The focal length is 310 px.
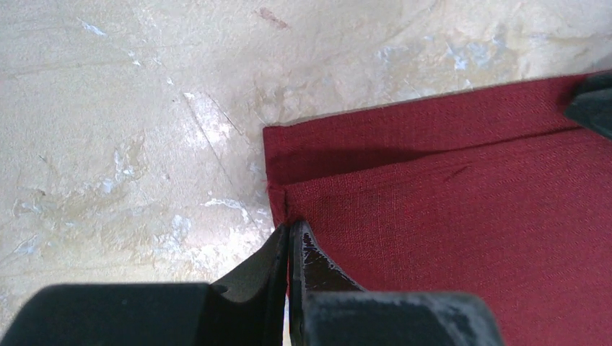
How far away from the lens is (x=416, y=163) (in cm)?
15.9

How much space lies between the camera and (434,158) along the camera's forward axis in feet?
0.521

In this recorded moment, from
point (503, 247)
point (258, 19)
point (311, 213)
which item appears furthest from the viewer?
point (503, 247)

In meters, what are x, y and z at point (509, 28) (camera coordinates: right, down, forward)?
(0.091, -0.068, 0.141)

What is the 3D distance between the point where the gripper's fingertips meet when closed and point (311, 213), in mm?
17

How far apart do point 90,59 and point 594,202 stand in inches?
10.66

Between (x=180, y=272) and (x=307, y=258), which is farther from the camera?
(x=180, y=272)

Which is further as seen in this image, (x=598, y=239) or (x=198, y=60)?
(x=598, y=239)

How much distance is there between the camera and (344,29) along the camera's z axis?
0.134 metres

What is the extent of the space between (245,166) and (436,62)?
4.05 inches

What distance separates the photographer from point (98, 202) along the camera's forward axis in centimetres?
15.0

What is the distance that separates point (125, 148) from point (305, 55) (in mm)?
93

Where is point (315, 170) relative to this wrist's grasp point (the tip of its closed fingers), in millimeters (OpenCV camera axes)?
(10, -28, 7)

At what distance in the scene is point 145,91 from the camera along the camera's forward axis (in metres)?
0.135

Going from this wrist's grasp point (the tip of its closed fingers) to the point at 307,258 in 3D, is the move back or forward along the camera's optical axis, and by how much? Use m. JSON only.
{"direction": "back", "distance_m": 0.050}

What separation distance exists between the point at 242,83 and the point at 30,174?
4.23 inches

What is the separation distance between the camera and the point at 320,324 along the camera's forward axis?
31 millimetres

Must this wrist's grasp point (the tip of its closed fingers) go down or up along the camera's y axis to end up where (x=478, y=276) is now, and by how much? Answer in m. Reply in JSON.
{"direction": "down", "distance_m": 0.036}

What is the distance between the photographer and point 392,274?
0.181 m

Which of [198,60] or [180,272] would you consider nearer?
[198,60]

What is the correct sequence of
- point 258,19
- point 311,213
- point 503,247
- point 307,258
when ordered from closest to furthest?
point 307,258
point 258,19
point 311,213
point 503,247

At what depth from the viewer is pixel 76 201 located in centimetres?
14.9

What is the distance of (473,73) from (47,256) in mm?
231

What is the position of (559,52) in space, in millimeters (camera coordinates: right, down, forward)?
(119, -59, 147)

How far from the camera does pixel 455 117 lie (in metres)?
0.153

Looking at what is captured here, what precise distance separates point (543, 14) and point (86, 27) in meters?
0.199

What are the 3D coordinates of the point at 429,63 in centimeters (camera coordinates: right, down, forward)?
(5.5, -5.2, 14.3)
